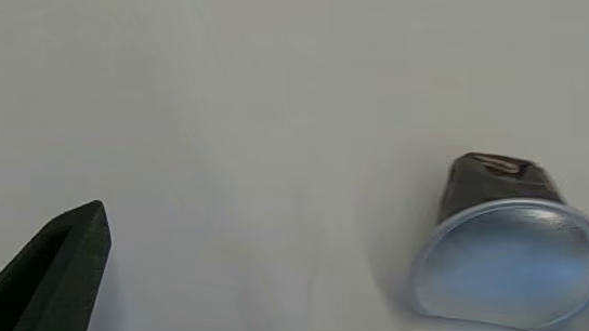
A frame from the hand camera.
What is the depth value of pixel x=463, y=42? No need to be exact. Say it as you would aloud.
Two hundred nineteen millimetres
Compare the depth of pixel x=505, y=53 and pixel x=328, y=233; which is closer to the camera?
Pixel x=328, y=233
Estimate depth: pixel x=310, y=96. No need to be exact. Say it as you would aloud.
Two hundred five millimetres
Quick sanity check: pixel x=439, y=3 more than 300 millimetres out from the camera? (yes/no)
No
please estimate depth for pixel x=367, y=234
No need to be exact. Say it as you would aloud.
One hundred seventy-eight millimetres
How far back from the lens is pixel x=581, y=101? No need to be exact. Say it as you would aloud.
Two hundred five millimetres
